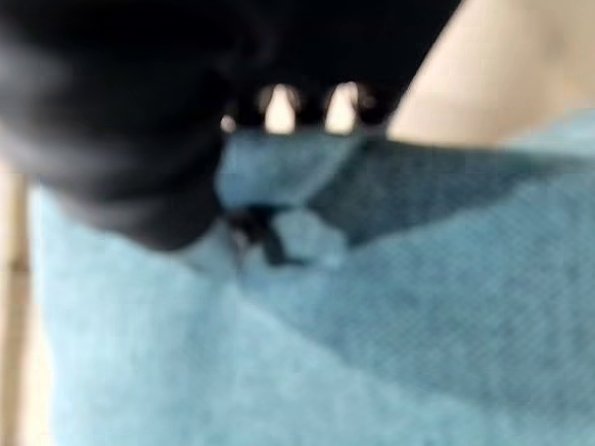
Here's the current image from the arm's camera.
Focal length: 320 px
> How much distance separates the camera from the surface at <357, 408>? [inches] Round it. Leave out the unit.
4
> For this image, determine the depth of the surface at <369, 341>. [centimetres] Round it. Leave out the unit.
9
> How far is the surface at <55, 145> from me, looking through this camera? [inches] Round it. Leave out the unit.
2
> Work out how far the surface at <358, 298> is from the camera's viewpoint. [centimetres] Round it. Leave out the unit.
9
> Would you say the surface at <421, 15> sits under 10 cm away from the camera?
Yep.
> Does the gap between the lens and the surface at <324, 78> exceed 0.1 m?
Nope.
